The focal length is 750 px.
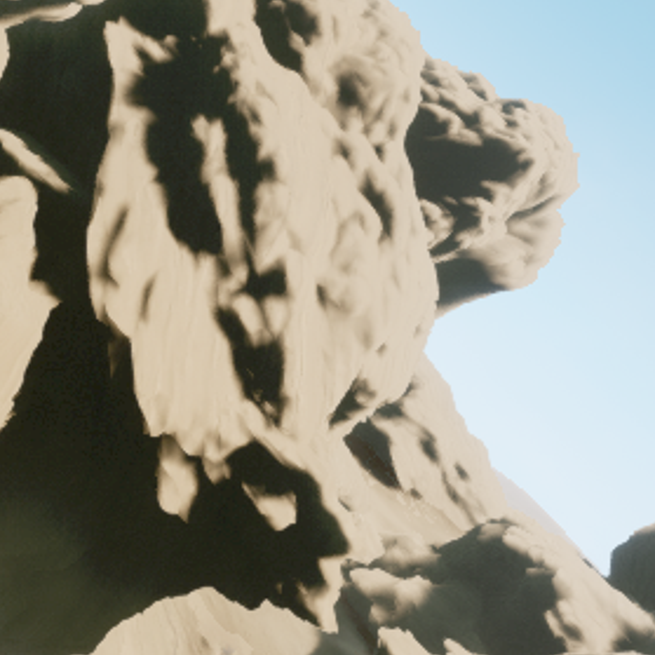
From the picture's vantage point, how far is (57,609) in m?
32.9

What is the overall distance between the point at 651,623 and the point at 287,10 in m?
64.6

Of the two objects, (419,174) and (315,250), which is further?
(419,174)

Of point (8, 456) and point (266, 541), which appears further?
point (266, 541)

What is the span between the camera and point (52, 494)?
102 feet

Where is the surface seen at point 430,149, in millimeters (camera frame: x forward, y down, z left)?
(61585, -14142, -7746)

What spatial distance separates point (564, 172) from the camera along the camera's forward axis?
72.3 m

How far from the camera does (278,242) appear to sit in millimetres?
38034

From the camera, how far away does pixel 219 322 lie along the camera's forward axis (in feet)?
118

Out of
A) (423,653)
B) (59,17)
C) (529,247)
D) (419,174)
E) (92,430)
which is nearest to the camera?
(92,430)

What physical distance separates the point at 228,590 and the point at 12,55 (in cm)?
3034

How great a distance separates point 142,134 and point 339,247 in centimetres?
1230

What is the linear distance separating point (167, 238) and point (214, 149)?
5658 millimetres

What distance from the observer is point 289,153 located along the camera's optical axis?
39396mm

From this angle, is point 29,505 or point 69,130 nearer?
point 29,505

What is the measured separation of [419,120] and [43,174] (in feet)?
119

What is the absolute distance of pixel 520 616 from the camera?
73040 mm

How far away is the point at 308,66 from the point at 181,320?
20.2 meters

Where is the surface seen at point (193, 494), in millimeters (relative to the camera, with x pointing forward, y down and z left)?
(32821, 7420, 6083)

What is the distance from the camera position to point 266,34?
45958 mm

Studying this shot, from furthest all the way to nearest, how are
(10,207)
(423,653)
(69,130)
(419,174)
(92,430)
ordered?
1. (419,174)
2. (423,653)
3. (69,130)
4. (92,430)
5. (10,207)

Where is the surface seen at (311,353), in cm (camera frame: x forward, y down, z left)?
(3812, 131, 104)

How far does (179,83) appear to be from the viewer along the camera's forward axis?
39.2m
